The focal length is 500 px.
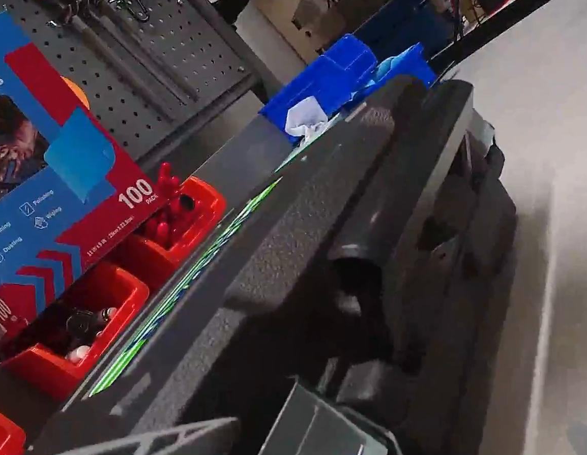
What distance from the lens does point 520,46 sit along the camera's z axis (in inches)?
24.27

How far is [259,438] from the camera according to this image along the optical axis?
0.121 m

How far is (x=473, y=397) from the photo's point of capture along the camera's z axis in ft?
0.642

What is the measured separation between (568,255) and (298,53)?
1.126 metres

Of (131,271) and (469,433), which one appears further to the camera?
(131,271)

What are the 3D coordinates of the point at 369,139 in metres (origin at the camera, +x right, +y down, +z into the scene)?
(0.032, -0.039, 0.217)

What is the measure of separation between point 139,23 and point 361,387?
82.7 cm

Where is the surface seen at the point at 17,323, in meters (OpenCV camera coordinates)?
(-0.224, 0.073, 0.408)

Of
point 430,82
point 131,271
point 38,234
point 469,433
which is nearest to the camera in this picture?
point 469,433

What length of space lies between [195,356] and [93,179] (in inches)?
15.25

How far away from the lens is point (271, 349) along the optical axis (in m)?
0.137

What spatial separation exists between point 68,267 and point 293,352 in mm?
349

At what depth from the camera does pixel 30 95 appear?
0.465 metres

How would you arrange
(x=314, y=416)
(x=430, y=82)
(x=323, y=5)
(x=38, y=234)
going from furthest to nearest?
(x=323, y=5) > (x=430, y=82) > (x=38, y=234) > (x=314, y=416)

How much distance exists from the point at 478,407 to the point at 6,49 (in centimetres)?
49.6

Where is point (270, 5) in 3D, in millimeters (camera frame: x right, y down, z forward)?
(-61, -519, 1196)

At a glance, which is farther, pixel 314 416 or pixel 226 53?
pixel 226 53

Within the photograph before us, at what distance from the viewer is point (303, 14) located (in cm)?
124.3

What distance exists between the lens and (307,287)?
15.2cm

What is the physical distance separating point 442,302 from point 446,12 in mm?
988

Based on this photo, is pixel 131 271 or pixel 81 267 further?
pixel 131 271

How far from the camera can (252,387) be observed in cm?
12.8

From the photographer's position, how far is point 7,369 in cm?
50.0
